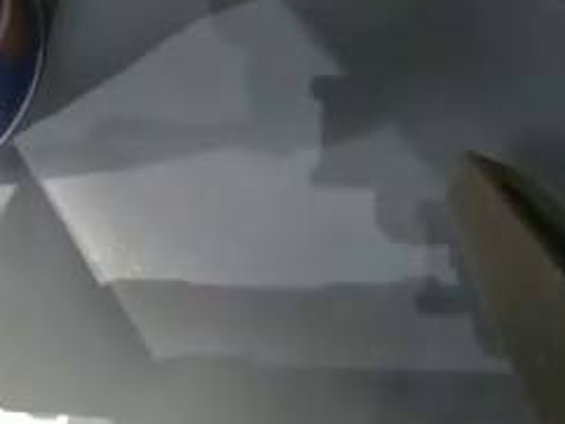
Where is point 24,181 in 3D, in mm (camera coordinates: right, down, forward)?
(-61, -7, 173)

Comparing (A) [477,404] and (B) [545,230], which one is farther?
(A) [477,404]

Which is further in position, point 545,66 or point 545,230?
point 545,66

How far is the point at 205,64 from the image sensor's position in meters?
0.18

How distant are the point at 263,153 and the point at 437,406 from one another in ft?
0.22

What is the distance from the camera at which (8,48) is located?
148 mm

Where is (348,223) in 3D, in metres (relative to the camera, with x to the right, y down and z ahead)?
(0.014, 0.003, 0.181)

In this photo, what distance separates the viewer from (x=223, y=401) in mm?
173

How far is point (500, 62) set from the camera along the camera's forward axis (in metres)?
0.19

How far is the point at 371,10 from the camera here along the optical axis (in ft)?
0.62

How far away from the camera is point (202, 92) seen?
180 millimetres

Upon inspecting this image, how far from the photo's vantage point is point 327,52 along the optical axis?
18.5cm

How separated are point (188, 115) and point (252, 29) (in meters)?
0.03

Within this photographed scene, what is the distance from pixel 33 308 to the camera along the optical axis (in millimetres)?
170

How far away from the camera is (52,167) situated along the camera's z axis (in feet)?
0.57

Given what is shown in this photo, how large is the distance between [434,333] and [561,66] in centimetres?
6.8

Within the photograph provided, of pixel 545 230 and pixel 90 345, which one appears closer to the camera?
pixel 545 230

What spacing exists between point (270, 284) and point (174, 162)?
0.116 feet

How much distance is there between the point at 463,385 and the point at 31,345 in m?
0.10

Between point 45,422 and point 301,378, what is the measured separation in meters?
0.06

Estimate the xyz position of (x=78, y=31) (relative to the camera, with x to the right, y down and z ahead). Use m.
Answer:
(-0.049, -0.044, 0.178)
